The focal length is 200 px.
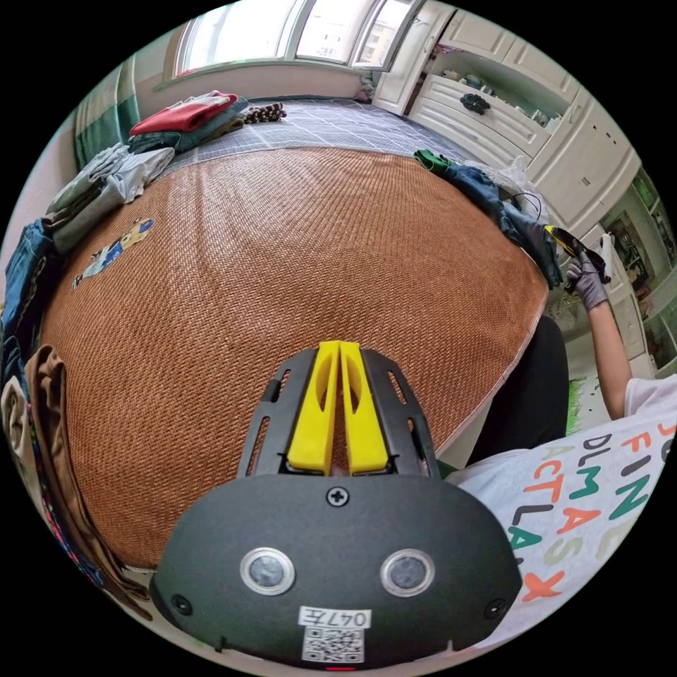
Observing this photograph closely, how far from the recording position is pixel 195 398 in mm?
215

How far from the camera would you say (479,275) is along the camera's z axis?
0.479 m

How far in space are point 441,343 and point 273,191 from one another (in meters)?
0.547

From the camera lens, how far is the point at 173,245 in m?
0.287

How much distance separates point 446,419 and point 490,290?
1.360ft

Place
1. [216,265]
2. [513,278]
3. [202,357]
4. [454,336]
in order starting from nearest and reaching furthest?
[202,357] → [216,265] → [454,336] → [513,278]

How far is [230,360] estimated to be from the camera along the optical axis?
0.248m

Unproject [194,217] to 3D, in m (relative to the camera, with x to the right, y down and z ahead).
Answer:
(-0.335, -0.291, 0.326)

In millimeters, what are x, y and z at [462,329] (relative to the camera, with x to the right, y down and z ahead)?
(259, -31, 374)

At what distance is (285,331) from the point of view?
0.933ft

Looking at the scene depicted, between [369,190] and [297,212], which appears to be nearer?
[297,212]

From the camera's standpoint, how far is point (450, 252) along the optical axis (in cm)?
47.4

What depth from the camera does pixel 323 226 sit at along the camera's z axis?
15.29 inches

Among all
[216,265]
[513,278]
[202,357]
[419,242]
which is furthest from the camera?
[513,278]

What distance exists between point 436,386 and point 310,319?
0.775 feet

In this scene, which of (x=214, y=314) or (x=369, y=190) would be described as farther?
(x=369, y=190)

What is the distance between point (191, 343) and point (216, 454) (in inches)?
6.16

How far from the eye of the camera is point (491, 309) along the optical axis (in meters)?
0.438

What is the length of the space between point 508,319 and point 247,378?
65.8 centimetres

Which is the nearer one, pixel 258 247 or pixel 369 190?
pixel 258 247

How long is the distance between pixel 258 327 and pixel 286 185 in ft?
1.488

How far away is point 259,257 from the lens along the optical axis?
0.321m

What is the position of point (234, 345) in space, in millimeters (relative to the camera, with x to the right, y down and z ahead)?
(-148, 1, 256)
